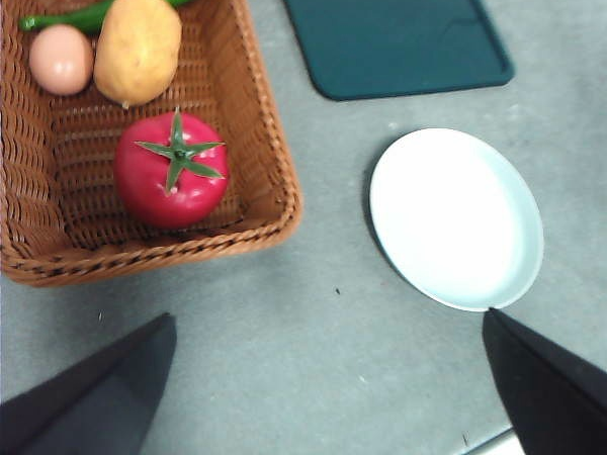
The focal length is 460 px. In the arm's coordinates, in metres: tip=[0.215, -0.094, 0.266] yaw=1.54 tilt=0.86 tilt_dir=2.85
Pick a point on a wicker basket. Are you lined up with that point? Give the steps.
Wicker basket: at (68, 230)
Going straight down, the gripper lands at: (235, 401)
Error right in the image ≈ -0.133 m
Error up in the image ≈ 0.112 m
Image right, in the arm's axes = (cos(yaw), sin(yaw)) = (cos(1.54), sin(1.54)) = (0.031, 1.000)
Image up, in the arm's axes = (-sin(yaw), cos(yaw)) = (-1.000, 0.031)
Move = error right × image right + error up × image up = -0.133 × (0.031, 1.000) + 0.112 × (-1.000, 0.031) = (-0.116, -0.130) m
New position = tip + move = (0.215, -0.094) + (-0.116, -0.130) = (0.099, -0.224) m
Length of the move = √((-0.116)² + (-0.130)²) = 0.174 m
Lined up (within 0.02 m)? 0.174 ≥ 0.02, so no
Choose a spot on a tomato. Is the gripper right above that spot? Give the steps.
Tomato: at (172, 176)
Going straight down, the gripper lands at: (235, 401)
Error right in the image ≈ -0.062 m
Error up in the image ≈ 0.128 m
Image right, in the arm's axes = (cos(yaw), sin(yaw)) = (cos(1.54), sin(1.54)) = (0.031, 1.000)
Image up, in the arm's axes = (-sin(yaw), cos(yaw)) = (-1.000, 0.031)
Move = error right × image right + error up × image up = -0.062 × (0.031, 1.000) + 0.128 × (-1.000, 0.031) = (-0.130, -0.058) m
New position = tip + move = (0.215, -0.094) + (-0.130, -0.058) = (0.085, -0.152) m
Length of the move = √((-0.130)² + (-0.058)²) = 0.142 m
Lined up (within 0.02 m)? 0.142 ≥ 0.02, so no
